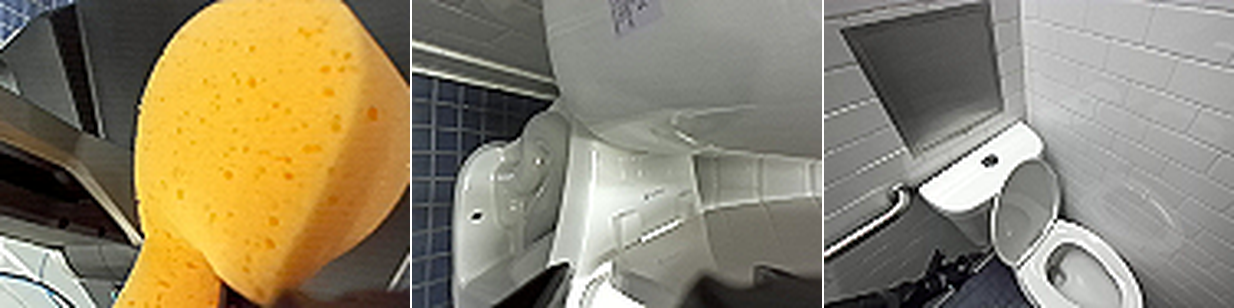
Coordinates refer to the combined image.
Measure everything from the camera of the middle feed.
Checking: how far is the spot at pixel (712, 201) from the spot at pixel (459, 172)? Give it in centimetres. 53.9
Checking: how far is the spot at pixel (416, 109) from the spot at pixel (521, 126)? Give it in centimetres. 23.5
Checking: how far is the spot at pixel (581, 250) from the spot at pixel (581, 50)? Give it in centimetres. 19.9
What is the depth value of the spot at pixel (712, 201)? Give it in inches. 24.0
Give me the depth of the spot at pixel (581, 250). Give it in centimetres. 30.8
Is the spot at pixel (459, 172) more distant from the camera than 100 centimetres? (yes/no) no
